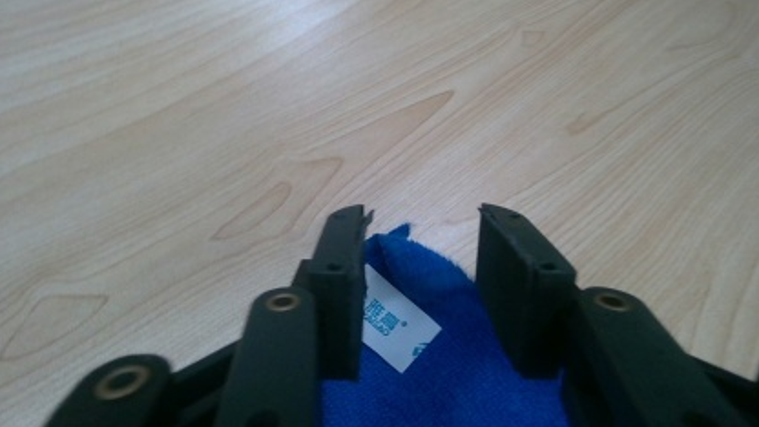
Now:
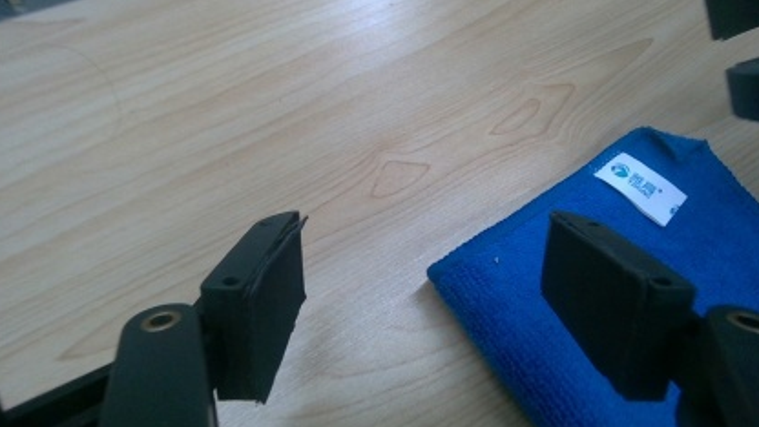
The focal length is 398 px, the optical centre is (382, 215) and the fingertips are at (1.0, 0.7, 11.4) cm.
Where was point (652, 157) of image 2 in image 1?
[400, 274]
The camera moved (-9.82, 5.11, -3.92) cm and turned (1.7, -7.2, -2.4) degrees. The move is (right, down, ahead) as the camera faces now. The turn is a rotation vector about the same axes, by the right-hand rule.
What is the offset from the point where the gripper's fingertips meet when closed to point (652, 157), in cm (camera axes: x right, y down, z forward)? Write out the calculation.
In image 1: (400, 274)
Lens distortion: small
Without the rotation = (400, 274) rotated by (-1.7, 7.2, 2.4) degrees = (448, 289)
Parallax in x = 448 - 652 = -204 px
Pixels from centre = 448 - 382 = 66 px
Depth = (focal length * move right - pixels from centre * move ahead) / parallax = (398 * (-9.82) - 66 * (-3.92)) / (-204) = (-3908.36 - (-258.72)) / (-204) = -3649.64 / (-204) = 17.9 cm
Right of the camera ≈ 12.3 cm
Down from the camera ≈ -2.6 cm
From the fingertips = (right, down, depth) - fingertips = (12.3, -2.6, 17.9) - (1.0, 0.7, 11.4) = (11.3, -3.3, 6.5) cm
Is that point where the fingertips would close? no
